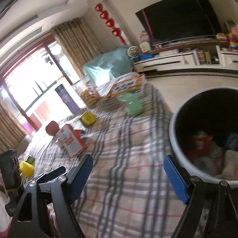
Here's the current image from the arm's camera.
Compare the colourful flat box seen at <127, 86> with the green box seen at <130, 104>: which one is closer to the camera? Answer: green box
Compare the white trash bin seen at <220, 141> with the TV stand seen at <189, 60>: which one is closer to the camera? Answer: white trash bin
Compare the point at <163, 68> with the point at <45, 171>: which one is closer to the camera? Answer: point at <45, 171>
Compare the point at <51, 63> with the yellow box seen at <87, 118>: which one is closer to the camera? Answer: yellow box seen at <87, 118>
